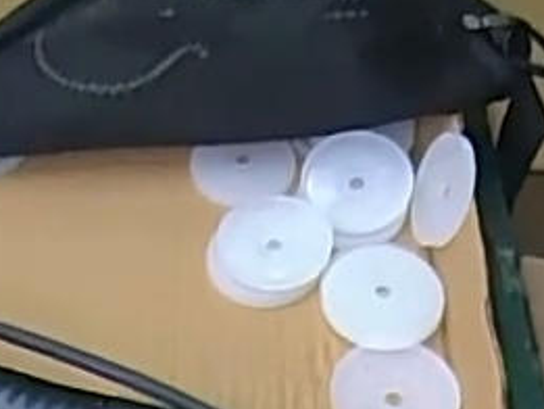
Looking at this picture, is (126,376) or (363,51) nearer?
(126,376)

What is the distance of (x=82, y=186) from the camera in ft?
1.842

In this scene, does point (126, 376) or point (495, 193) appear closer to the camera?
point (126, 376)

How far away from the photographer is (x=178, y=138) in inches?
21.62

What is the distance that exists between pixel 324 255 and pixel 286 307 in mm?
31

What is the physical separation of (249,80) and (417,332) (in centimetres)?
13.4

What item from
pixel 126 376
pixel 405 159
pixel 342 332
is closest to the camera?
pixel 126 376

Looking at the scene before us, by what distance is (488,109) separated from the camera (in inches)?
21.84

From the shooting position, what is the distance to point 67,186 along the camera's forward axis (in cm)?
56.1

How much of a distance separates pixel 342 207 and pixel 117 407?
0.526 ft

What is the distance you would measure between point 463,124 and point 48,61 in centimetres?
21.3

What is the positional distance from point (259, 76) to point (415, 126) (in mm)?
81

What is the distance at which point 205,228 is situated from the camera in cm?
55.2

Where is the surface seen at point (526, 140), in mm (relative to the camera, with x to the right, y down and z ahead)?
(121, -31, 560)

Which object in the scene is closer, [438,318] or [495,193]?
[438,318]

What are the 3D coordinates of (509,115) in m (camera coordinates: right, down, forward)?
(0.113, -0.042, 0.557)

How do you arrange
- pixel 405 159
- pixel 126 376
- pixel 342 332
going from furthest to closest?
pixel 405 159, pixel 342 332, pixel 126 376

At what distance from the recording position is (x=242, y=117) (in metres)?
0.538

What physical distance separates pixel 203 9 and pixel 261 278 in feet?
0.464

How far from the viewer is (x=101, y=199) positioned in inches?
22.07

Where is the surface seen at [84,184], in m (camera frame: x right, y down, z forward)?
(-0.091, -0.010, 0.562)

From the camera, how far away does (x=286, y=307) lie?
20.05 inches

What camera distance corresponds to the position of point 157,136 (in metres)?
0.550
